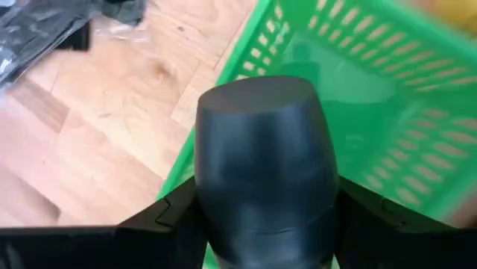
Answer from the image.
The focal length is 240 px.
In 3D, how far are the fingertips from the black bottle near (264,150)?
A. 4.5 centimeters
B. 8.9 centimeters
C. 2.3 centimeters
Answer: A. 4.5 centimeters
